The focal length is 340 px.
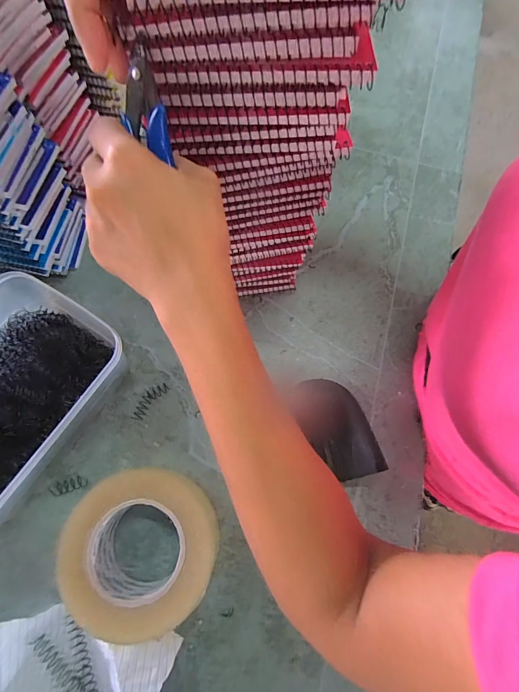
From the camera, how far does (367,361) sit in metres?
0.401

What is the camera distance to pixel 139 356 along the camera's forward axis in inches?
15.74

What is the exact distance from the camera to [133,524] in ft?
1.139

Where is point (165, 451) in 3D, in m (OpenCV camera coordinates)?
(-0.101, 0.113, 0.368)

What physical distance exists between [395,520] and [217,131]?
15.01 inches

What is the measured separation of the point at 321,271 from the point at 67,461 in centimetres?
36.5

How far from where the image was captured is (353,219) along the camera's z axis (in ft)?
1.526

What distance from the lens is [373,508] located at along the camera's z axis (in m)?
0.350

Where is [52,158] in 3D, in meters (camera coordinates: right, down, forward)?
(-0.211, -0.192, 0.349)

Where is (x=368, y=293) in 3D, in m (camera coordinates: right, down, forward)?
(0.138, -0.066, 0.429)

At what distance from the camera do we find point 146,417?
374mm

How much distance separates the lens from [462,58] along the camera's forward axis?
0.569 metres

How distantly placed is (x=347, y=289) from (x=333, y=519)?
304 mm

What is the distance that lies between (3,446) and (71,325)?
0.139m

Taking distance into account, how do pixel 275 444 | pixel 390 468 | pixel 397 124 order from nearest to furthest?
pixel 275 444, pixel 390 468, pixel 397 124

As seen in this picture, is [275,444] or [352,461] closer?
[275,444]

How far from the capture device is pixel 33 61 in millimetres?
338

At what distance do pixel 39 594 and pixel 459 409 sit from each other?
0.410 m

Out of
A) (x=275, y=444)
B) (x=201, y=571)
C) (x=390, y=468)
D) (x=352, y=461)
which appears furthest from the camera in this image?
(x=390, y=468)

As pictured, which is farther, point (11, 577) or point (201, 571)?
point (11, 577)

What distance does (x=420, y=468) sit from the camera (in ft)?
1.213

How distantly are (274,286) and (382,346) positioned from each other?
5.81 inches
